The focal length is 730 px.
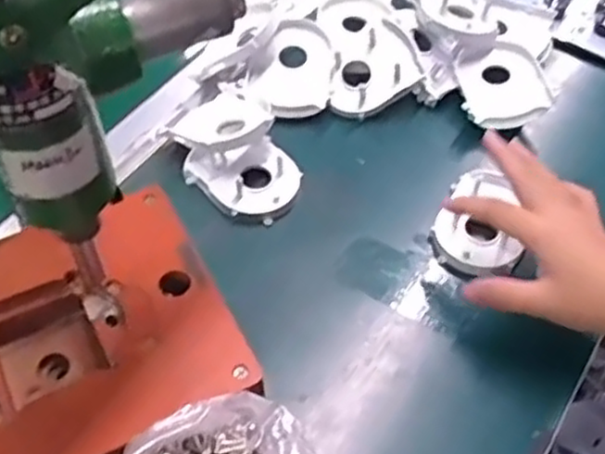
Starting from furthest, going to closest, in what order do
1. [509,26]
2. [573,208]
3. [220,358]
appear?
[509,26] → [573,208] → [220,358]

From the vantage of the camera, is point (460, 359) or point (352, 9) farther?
point (352, 9)

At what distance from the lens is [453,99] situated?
0.596 meters

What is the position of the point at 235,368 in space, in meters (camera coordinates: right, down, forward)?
(-0.035, 0.074, 0.376)

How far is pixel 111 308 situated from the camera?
40.6cm

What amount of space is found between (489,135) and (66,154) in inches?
11.83

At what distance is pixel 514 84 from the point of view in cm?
57.9

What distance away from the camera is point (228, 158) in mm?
539

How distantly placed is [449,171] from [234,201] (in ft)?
0.620

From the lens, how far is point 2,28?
0.236 meters

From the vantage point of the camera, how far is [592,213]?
44.5 cm

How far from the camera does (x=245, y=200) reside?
0.522 meters

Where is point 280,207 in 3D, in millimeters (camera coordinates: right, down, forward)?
(-15, -14, 523)

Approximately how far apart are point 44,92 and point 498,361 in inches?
12.33

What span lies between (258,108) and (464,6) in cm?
20.0

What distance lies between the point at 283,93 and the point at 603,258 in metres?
0.279

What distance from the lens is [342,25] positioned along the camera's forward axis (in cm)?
61.8

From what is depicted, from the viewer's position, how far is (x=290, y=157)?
1.790 feet

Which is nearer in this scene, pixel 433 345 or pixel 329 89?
pixel 433 345

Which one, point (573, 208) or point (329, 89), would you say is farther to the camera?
point (329, 89)

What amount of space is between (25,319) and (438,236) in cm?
27.2

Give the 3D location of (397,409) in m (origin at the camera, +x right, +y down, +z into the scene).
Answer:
(0.058, 0.111, 0.432)

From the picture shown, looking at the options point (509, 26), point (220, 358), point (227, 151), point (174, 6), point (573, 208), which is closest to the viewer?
point (174, 6)
